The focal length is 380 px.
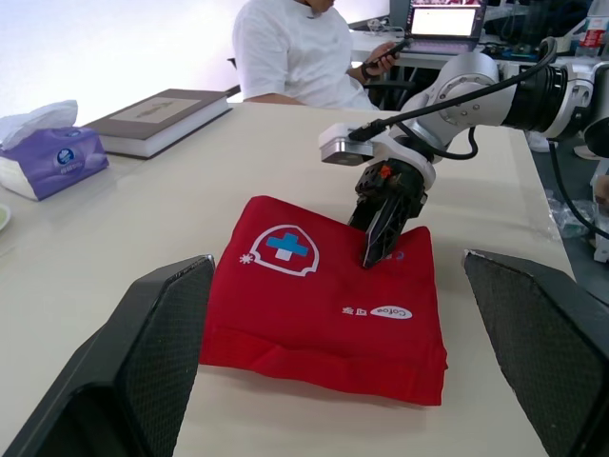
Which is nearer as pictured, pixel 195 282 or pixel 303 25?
pixel 195 282

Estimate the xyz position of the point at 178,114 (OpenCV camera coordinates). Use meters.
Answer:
(-0.233, -0.210, 0.678)

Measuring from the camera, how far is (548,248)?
375mm

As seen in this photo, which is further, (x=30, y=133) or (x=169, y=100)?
(x=169, y=100)

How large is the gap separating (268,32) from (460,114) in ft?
2.95

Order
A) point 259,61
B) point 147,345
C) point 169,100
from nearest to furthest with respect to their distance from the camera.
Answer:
point 147,345 < point 169,100 < point 259,61

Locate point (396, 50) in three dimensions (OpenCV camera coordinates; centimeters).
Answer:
(29.8, -58.5, 120.8)

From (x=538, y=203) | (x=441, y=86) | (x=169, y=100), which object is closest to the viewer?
(x=441, y=86)

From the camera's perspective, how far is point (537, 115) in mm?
317

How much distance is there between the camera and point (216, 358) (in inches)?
9.49

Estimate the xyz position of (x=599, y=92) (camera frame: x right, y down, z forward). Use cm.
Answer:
(24.5, -11.4, 30.5)

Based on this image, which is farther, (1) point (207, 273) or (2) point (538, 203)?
(2) point (538, 203)

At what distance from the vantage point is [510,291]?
0.08 metres

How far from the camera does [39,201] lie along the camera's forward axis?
0.50 meters

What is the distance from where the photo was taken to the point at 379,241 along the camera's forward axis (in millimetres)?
311

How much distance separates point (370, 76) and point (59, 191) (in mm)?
1060

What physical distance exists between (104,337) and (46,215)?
50.4 centimetres

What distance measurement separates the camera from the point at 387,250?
313 millimetres

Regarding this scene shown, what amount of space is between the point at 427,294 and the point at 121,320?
0.809 ft

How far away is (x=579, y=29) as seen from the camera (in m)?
1.20

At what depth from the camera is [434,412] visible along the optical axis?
0.797 feet

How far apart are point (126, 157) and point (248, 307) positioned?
0.48 m
